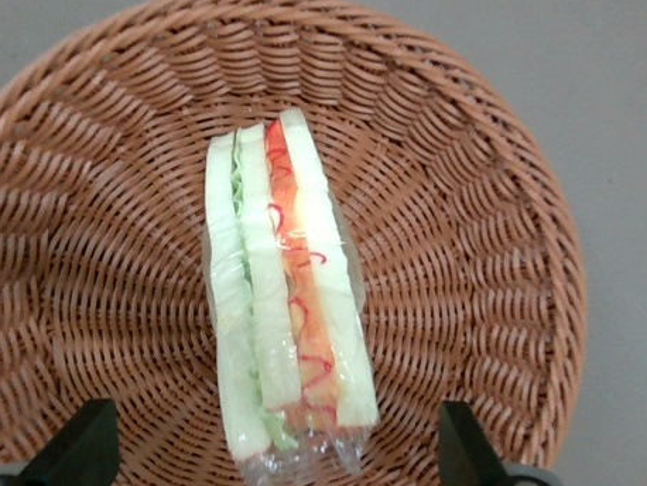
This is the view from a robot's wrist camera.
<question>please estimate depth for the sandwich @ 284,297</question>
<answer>18 centimeters</answer>
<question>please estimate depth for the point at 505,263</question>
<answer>26 centimeters</answer>
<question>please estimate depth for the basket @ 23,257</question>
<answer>26 centimeters</answer>
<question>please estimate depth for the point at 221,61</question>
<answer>25 centimeters</answer>
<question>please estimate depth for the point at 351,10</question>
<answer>23 centimeters</answer>
